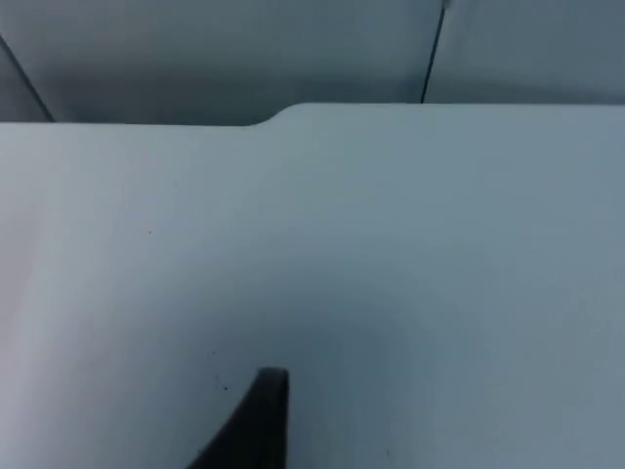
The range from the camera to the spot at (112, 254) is 51.0 centimetres.
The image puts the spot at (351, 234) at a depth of 51.4 centimetres.
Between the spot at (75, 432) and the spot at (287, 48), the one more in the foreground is the spot at (75, 432).
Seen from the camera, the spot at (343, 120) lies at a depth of 56.8 centimetres.
